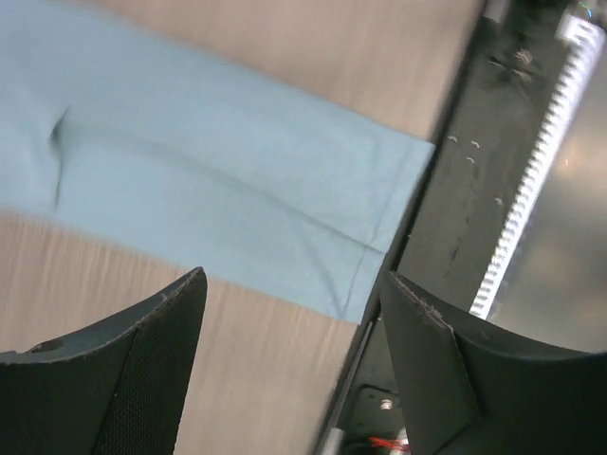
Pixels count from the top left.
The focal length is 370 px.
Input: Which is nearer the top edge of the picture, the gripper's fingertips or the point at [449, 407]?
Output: the gripper's fingertips
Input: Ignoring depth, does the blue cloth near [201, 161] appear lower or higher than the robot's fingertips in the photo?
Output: higher
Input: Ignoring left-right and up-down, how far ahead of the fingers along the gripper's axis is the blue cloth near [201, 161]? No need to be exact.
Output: 25 cm
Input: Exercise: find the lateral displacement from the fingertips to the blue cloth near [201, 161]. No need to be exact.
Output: left 11 cm
